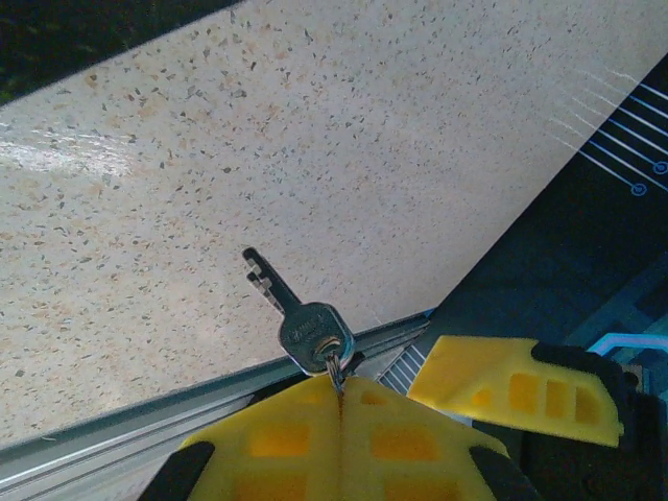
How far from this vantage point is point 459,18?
0.213 metres

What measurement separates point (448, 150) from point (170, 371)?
25.8cm

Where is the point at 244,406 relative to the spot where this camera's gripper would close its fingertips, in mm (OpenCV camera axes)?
(-88, 119, 302)

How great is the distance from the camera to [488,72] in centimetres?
27.0

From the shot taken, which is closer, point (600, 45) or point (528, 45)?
point (528, 45)

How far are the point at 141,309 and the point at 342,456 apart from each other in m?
0.185

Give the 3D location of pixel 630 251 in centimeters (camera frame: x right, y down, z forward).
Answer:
(42.0, 0.1, 56.9)

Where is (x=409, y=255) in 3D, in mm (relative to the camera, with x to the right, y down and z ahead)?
(79, 5, 422)

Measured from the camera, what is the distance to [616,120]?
1.891 feet

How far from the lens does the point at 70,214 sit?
0.495ft

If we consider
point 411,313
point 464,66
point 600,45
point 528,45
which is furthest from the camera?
point 411,313

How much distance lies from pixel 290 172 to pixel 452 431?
169 millimetres

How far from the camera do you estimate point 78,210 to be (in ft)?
0.498

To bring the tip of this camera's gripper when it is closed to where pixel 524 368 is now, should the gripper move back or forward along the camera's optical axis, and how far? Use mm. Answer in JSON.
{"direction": "forward", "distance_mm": 27}

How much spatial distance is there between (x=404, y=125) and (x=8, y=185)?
199 millimetres

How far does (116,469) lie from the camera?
1.010ft

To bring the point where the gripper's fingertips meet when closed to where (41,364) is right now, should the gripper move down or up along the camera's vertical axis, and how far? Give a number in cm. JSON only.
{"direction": "down", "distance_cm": 2.1}

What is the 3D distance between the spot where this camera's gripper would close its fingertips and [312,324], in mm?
19

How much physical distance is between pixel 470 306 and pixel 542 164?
282mm

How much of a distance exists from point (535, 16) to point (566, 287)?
47.1 cm

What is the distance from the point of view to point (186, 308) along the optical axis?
23.9 centimetres

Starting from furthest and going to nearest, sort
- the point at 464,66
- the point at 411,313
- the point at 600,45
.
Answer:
1. the point at 411,313
2. the point at 600,45
3. the point at 464,66

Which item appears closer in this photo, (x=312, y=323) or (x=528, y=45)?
(x=312, y=323)

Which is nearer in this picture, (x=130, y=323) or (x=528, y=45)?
(x=130, y=323)

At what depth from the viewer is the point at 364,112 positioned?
21.7 centimetres

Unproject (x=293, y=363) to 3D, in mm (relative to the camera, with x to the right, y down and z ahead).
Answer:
(-42, 118, 422)

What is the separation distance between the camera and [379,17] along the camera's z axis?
0.586 ft
